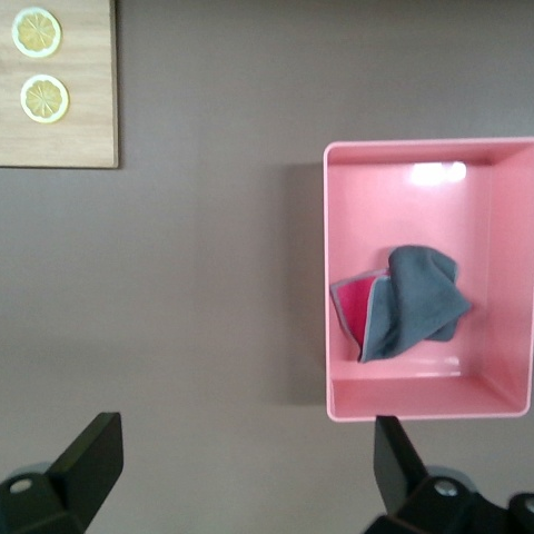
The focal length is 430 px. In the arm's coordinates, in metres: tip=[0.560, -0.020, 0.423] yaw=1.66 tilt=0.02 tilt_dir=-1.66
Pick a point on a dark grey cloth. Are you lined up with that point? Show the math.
Dark grey cloth: pixel (417, 305)
Spot straight below the gripper: (275, 277)
Gap right in the image ≈ 0.181 m
Gap up in the image ≈ -0.033 m
Image right, in the arm's axes = (cos(yaw), sin(yaw)) = (cos(1.66), sin(1.66)) = (-0.089, 0.996)
Image up, in the arm's axes = (-sin(yaw), cos(yaw)) = (-0.996, -0.089)
Move = gap right × image right + gap up × image up = 0.181 × (-0.089, 0.996) + (-0.033) × (-0.996, -0.089) = (0.017, 0.183) m
Target = tip + move = (0.560, -0.020) + (0.017, 0.183) = (0.577, 0.163) m
Distance to move = √(0.017² + 0.183²) = 0.184 m
Lined up (within 0.02 m)? 0.184 ≥ 0.02, so no
